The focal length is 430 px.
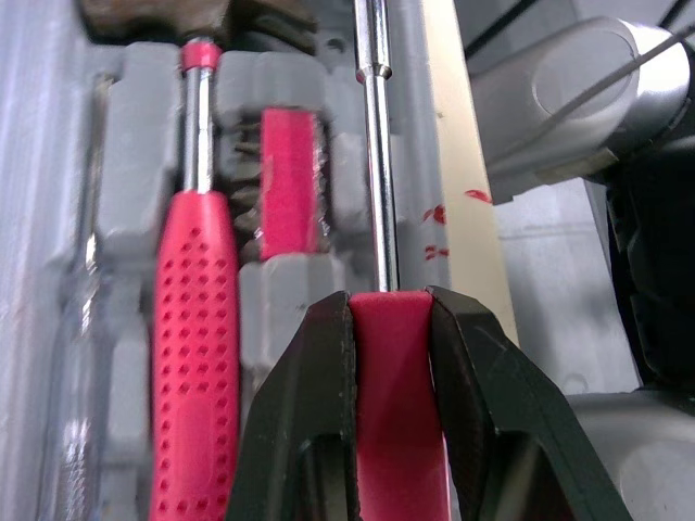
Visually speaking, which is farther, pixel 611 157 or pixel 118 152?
pixel 611 157

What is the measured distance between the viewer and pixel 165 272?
11.0cm

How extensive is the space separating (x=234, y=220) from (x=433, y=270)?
0.192 ft

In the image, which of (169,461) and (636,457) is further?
(636,457)

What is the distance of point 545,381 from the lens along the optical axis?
0.218 ft

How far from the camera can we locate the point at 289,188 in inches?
4.78

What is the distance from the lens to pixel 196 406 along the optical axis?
0.336 feet

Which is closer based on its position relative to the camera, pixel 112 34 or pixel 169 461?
pixel 169 461

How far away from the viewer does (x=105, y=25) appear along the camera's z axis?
12.9cm

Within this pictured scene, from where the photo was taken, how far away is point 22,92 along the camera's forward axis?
0.119 meters

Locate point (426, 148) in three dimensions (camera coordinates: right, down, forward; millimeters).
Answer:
(23, -35, 133)

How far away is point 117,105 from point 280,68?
0.049 m

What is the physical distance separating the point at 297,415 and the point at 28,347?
8.5 cm

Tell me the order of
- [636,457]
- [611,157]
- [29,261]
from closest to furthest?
[29,261] < [636,457] < [611,157]

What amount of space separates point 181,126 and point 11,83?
0.154 ft

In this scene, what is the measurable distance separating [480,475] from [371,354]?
0.100 ft

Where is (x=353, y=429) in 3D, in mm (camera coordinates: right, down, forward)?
(0, 25, 63)

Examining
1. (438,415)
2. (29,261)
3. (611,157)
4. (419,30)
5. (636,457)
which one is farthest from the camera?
(611,157)

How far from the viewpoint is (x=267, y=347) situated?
0.111 meters

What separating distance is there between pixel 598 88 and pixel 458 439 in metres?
0.246

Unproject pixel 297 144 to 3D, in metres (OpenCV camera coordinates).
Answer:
(-0.016, -0.034, 0.125)

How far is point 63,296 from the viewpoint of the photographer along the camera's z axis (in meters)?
0.110

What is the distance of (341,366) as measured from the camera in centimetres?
7.0
